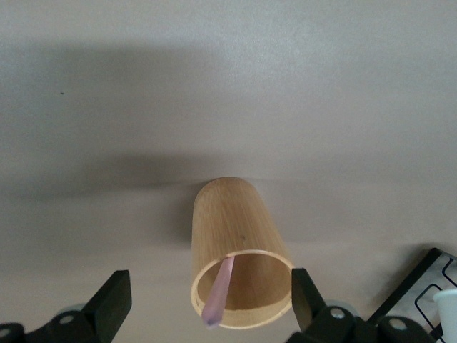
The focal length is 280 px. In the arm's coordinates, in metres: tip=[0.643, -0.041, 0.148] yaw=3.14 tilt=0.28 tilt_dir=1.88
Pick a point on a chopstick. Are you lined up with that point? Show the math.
Chopstick: pixel (218, 293)
Where the gripper would land: (206, 176)
Offset right in the picture ≈ 0.004 m
Offset up in the picture ≈ -0.024 m
Picture right, in the arm's axes = (cos(yaw), sin(yaw)) = (cos(3.14), sin(3.14)) = (-1.000, 0.002)
Picture up, in the arm's axes = (-sin(yaw), cos(yaw)) = (-0.002, -1.000)
Move = offset right × picture right + offset up × picture up = 0.004 × (-1.000, 0.002) + (-0.024) × (-0.002, -1.000) = (-0.004, 0.024) m
New position = tip + move = (0.643, -0.041) + (-0.004, 0.024) = (0.639, -0.017) m
Length of the move = √((-0.004)² + 0.024²) = 0.024 m
Lined up (within 0.02 m)? 0.024 ≥ 0.02, so no
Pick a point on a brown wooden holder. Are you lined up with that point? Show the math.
Brown wooden holder: pixel (239, 246)
Where the gripper would land: (206, 176)
Offset right in the picture ≈ 0.021 m
Offset up in the picture ≈ -0.006 m
Picture right, in the arm's axes = (cos(yaw), sin(yaw)) = (cos(3.14), sin(3.14)) = (-1.000, 0.002)
Picture up, in the arm's axes = (-sin(yaw), cos(yaw)) = (-0.002, -1.000)
Move = offset right × picture right + offset up × picture up = 0.021 × (-1.000, 0.002) + (-0.006) × (-0.002, -1.000) = (-0.021, 0.006) m
New position = tip + move = (0.643, -0.041) + (-0.021, 0.006) = (0.622, -0.035) m
Length of the move = √((-0.021)² + 0.006²) = 0.022 m
Lined up (within 0.02 m)? 0.022 ≥ 0.02, so no
